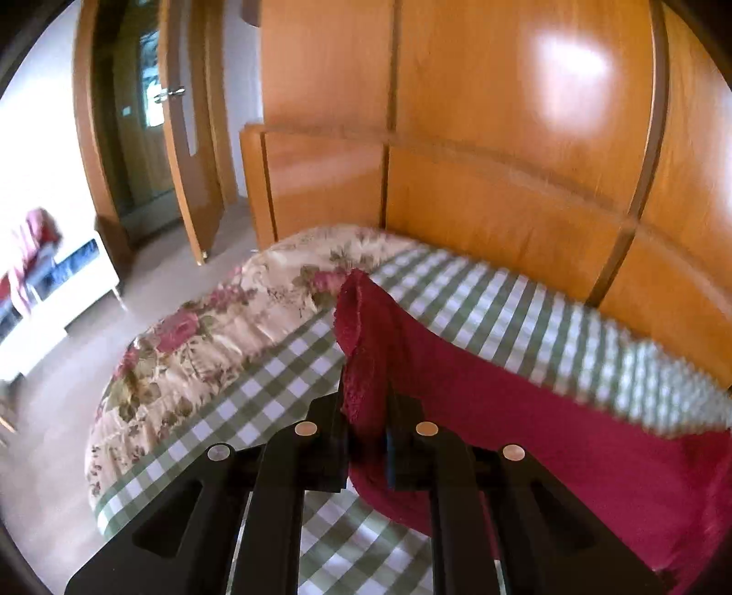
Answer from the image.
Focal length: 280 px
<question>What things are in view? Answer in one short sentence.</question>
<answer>There is a bed with floral and checked fabric, a dark red cloth, a wooden headboard, an open door, a low white piece of furniture with fabric on it, and a black gripper.</answer>
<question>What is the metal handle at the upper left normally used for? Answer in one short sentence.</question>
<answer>It is used to open and close the door.</answer>
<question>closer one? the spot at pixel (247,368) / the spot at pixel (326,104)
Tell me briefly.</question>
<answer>Should be the spot at pixel (247,368).</answer>
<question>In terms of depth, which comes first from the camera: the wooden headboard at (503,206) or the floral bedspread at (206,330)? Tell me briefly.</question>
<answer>That's the floral bedspread.</answer>
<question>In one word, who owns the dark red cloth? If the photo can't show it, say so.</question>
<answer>Unknown</answer>
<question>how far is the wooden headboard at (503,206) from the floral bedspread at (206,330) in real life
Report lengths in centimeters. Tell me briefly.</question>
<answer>Around 40.9 centimetres.</answer>
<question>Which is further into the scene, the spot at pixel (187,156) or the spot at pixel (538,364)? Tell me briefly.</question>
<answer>The spot at pixel (187,156) sits farther back.</answer>
